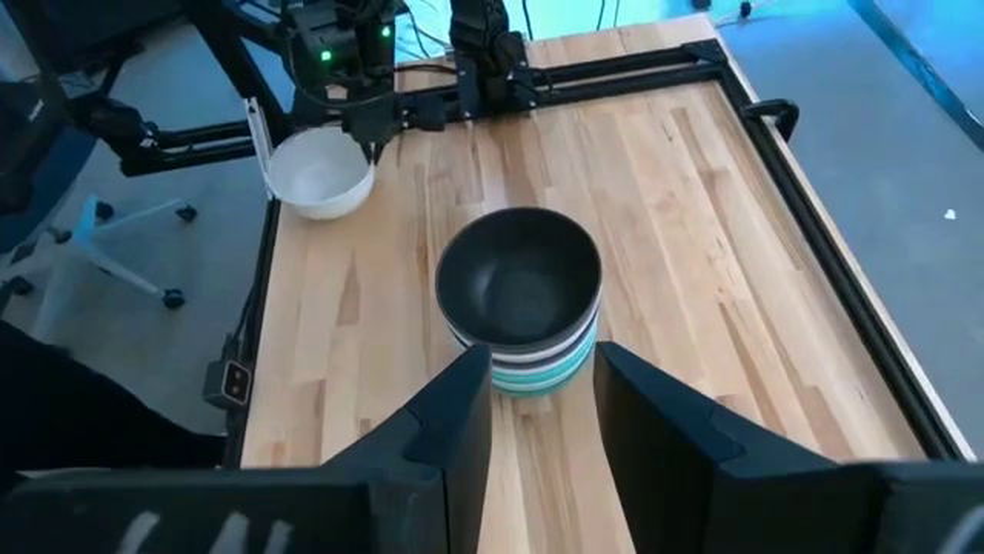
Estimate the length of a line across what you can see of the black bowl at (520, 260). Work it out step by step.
Physical size ≈ 15.1 cm
Opposite edges: (437, 280), (600, 280)
Apparent size = 600 - 437 = 163 px
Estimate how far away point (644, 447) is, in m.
0.08
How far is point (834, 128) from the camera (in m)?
1.90
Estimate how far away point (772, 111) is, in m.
0.74
